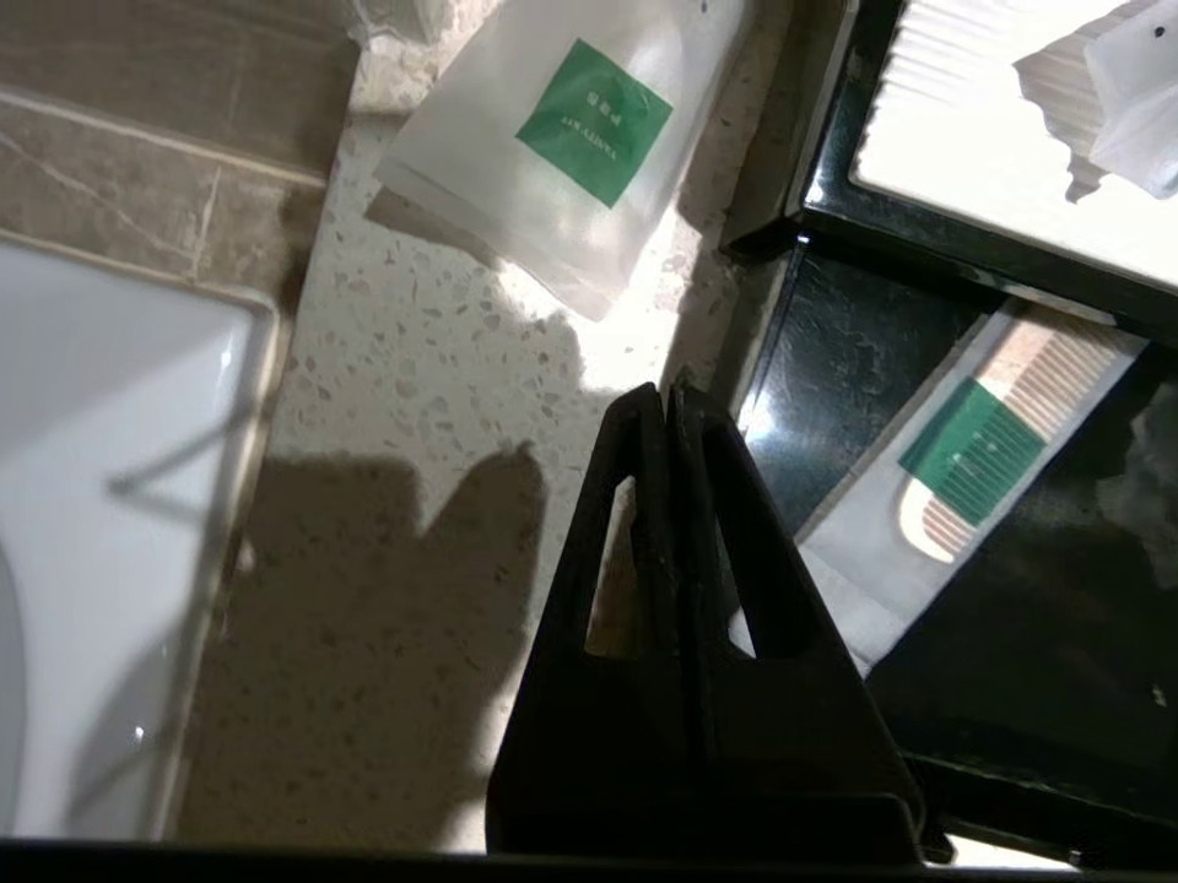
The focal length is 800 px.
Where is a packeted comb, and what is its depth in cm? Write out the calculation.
Position in the image: (978, 455)
Edge pixels: (958, 387), (1038, 458)
Size in the image = √((1038 − 958)² + (458 − 387)²) = 107 px
Physical size ≈ 2.9 cm
Distance from the camera = focal length × physical size ÷ size in the image = 800 × 2.9 ÷ 107 = 21.7 cm
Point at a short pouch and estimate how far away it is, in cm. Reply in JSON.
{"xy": [579, 149], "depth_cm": 18.6}
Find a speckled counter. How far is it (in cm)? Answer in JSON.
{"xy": [401, 367], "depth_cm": 20.9}
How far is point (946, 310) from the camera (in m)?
0.201
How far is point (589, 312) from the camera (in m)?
0.209
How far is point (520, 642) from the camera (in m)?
0.220
